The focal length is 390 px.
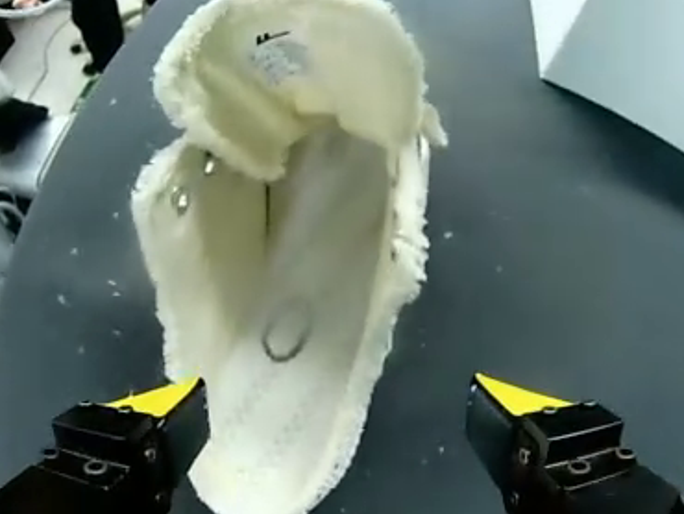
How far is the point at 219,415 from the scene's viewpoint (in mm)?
169

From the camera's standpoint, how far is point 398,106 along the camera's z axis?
12.3 centimetres

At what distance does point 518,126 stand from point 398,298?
0.211 m

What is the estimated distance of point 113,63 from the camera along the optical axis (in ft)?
0.861

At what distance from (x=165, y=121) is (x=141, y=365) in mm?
163

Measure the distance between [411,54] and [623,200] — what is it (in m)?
0.241

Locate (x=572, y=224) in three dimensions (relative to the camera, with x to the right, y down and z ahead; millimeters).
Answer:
(154, -21, 229)

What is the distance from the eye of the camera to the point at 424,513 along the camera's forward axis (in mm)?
170

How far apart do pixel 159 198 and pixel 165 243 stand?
15 mm

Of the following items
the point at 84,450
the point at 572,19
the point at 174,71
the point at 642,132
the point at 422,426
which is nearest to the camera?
the point at 84,450

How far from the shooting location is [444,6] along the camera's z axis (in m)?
0.299

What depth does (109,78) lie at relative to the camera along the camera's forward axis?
0.256 m

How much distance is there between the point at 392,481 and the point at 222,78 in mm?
198

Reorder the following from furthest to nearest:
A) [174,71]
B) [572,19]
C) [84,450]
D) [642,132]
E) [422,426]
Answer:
[642,132], [572,19], [422,426], [174,71], [84,450]

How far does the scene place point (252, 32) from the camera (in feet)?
0.382

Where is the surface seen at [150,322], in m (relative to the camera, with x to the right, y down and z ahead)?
(-0.106, 0.037, 0.196)

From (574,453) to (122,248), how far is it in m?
0.236

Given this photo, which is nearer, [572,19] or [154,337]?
[154,337]

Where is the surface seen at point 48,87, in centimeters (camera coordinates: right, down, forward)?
(-123.3, -70.0, 118.5)

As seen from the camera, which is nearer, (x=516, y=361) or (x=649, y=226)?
(x=516, y=361)

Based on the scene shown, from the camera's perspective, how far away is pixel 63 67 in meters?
1.219

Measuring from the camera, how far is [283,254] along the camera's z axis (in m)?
0.204
